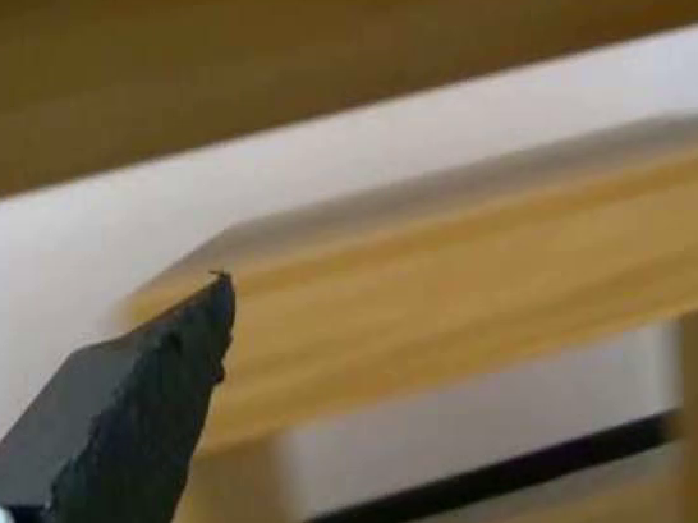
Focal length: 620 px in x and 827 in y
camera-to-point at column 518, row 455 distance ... 110.2 cm
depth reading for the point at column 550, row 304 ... 44.4 cm
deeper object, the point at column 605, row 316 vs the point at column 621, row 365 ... The point at column 621, row 365
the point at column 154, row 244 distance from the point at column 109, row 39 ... 41.6 cm
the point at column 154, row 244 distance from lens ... 109.2 cm
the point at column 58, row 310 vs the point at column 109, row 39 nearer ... The point at column 109, row 39
